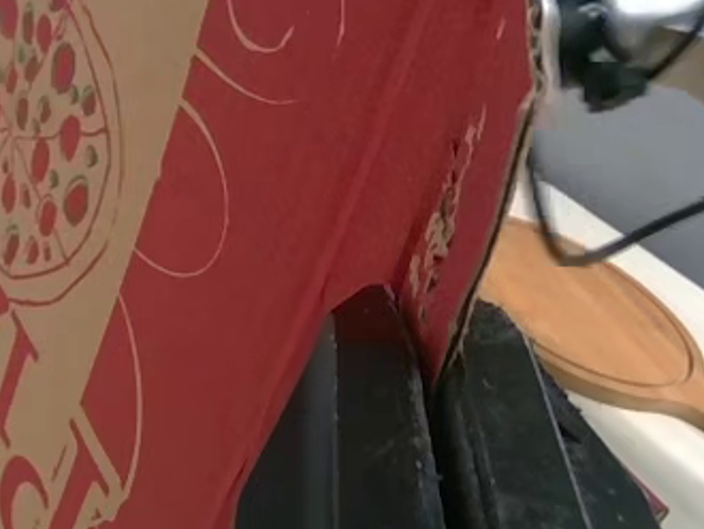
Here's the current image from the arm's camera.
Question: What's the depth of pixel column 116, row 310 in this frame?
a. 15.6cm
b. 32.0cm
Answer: a. 15.6cm

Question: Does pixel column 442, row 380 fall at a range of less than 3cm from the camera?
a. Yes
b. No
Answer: b. No

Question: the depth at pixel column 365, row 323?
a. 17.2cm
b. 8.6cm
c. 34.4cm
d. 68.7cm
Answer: b. 8.6cm

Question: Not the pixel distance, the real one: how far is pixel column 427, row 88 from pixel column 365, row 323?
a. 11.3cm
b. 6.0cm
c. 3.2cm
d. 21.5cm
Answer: c. 3.2cm

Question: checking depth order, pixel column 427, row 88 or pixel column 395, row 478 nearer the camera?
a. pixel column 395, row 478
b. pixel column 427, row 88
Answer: a. pixel column 395, row 478

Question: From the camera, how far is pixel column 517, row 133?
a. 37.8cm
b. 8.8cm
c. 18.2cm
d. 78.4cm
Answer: b. 8.8cm

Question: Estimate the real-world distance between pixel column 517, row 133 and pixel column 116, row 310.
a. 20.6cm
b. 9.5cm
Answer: b. 9.5cm

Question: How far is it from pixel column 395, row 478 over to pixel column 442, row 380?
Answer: 1.6cm

